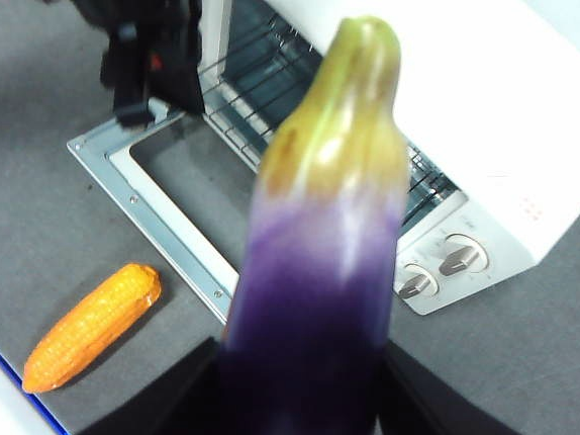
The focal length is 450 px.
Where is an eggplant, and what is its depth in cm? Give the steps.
Location: (320, 254)
Edges: (245, 245), (393, 263)
Apparent size = sqrt((393 - 245)^2 + (263 - 245)^2) = 149 px
True size ≈ 3.4 cm
Distance from the camera = focal length * true size / apparent size = 450 * 3.4 / 149 = 10.3 cm
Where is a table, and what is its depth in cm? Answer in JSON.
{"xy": [43, 233], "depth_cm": 44.1}
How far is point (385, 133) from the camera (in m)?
0.102
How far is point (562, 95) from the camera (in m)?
0.375
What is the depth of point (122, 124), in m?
0.307
